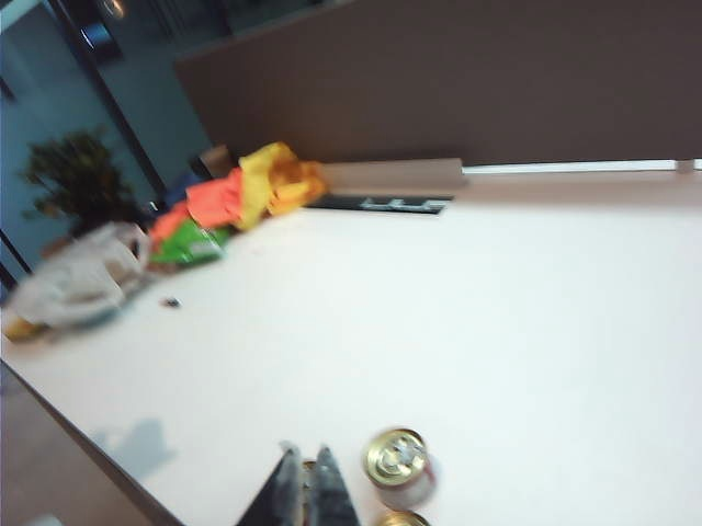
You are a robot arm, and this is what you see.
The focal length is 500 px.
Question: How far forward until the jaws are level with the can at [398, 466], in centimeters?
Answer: 19.7 cm or so.

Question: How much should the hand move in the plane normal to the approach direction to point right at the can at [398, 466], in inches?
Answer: To center the can at [398, 466] on the tool axis, the gripper moves 1.5 in to the right and 10.7 in down.

